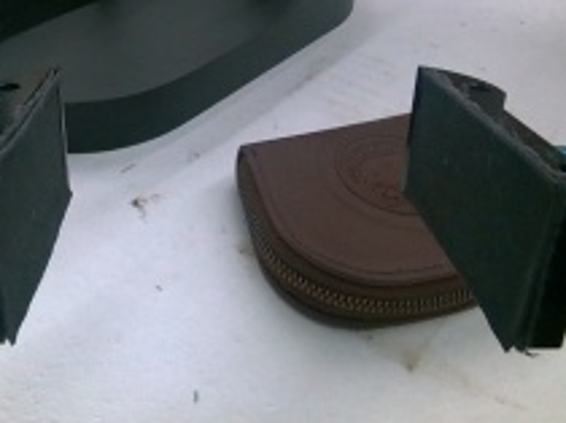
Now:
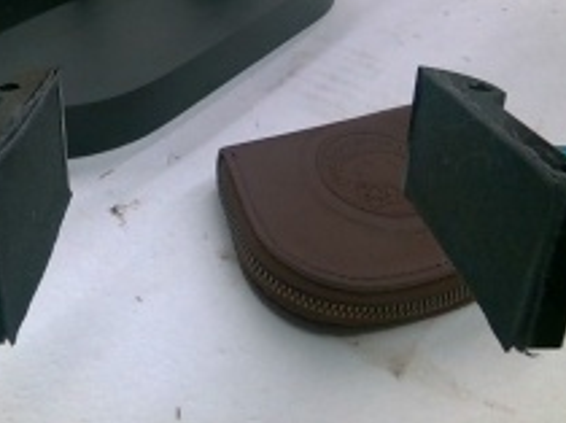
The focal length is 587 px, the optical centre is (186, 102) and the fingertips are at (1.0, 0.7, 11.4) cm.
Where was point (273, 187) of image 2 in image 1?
[292, 184]
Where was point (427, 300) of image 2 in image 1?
[440, 297]
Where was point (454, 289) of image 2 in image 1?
[465, 287]
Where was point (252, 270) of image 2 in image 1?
[269, 263]
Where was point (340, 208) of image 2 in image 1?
[358, 206]
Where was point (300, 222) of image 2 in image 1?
[318, 217]
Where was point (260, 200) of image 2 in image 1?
[279, 197]
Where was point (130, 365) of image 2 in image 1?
[150, 349]
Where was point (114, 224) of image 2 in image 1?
[135, 217]
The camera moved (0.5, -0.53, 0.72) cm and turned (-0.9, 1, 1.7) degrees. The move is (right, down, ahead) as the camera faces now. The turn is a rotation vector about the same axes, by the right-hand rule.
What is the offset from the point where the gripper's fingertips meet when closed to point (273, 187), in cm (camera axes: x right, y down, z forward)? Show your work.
Same point in image 1: (292, 184)
Lens distortion: small
Corrected for the turn = (292, 184) rotated by (0.9, -1, -1.7) degrees = (283, 171)
Parallax in y = 171 - 187 = -16 px
Pixels from centre = 171 - 102 = 69 px
Depth = (focal length × move down - pixels from centre × move ahead) / parallax = (587 × (-0.53) - 69 × 0.72) / (-16) = (-311.11 - 49.68) / (-16) = -360.79 / (-16) = 22.5 cm
Right of the camera = (x - centre x) × depth / focal length = (273 - 186) × 22.5 / 587 = 3.3 cm
Down from the camera = (y - centre y) × depth / focal length = (187 - 102) × 22.5 / 587 = 3.3 cm
From the fingertips = (right, down, depth) - fingertips = (3.3, 3.3, 22.5) - (1.0, 0.7, 11.4) = (2.3, 2.6, 11.1) cm
If I closed now, would that point be between the fingertips? no
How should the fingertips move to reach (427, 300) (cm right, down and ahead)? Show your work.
Same point in image 1: (440, 297)
Lens distortion: small
Corrected for the turn = (440, 297) rotated by (0.9, -1, -1.7) degrees = (432, 278)
Parallax in y = 278 - 300 = -22 px
Pixels from centre = 278 - 102 = 176 px
Depth = (focal length × move down - pixels from centre × move ahead) / parallax = (587 × (-0.53) - 176 × 0.72) / (-22) = (-311.11 - 126.72) / (-22) = -437.83 / (-22) = 19.9 cm
Right of the camera = (x - centre x) × depth / focal length = (427 - 186) × 19.9 / 587 = 8.2 cm
Down from the camera = (y - centre y) × depth / focal length = (300 - 102) × 19.9 / 587 = 6.7 cm
From the fingertips = (right, down, depth) - fingertips = (8.2, 6.7, 19.9) - (1.0, 0.7, 11.4) = (7.2, 6.0, 8.5) cm
If I closed now, would that point be between the fingertips? no
